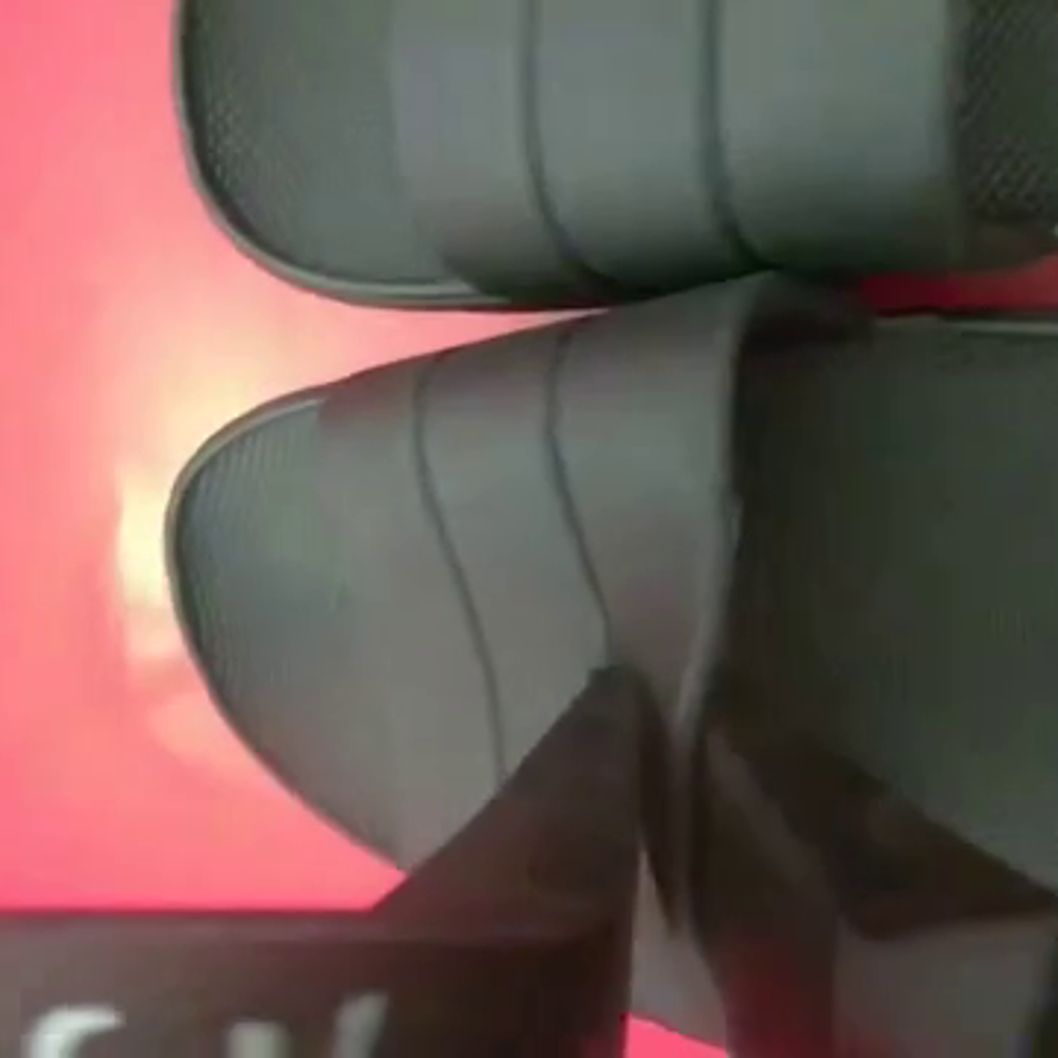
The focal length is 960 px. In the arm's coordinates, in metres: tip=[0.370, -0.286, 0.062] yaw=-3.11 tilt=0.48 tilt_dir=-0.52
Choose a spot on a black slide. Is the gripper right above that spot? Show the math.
Black slide: pixel (462, 151)
Where the gripper would land: (733, 646)
Offset right in the picture ≈ -0.031 m
Offset up in the picture ≈ 0.066 m
Picture right, in the arm's axes = (cos(yaw), sin(yaw)) = (cos(-3.11), sin(-3.11)) = (-1.000, -0.032)
Picture up, in the arm's axes = (-sin(yaw), cos(yaw)) = (0.032, -1.000)
Move = offset right × picture right + offset up × picture up = -0.031 × (-1.000, -0.032) + 0.066 × (0.032, -1.000) = (0.033, -0.065) m
Goal = tip + move = (0.370, -0.286) + (0.033, -0.065) = (0.403, -0.351) m
Distance to move = √(0.033² + (-0.065)²) = 0.073 m
Lined up (within 0.02 m)? 0.073 ≥ 0.02, so no
